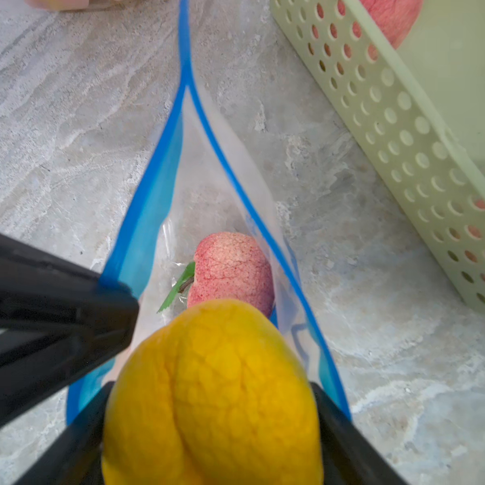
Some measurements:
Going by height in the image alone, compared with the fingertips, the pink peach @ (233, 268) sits higher.
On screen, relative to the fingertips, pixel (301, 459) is lower.
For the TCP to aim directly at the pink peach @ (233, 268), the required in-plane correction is 1.1 cm right and 0.1 cm up.
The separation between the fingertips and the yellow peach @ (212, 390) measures 3.5 cm.
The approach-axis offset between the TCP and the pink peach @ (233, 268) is 7.9 cm.
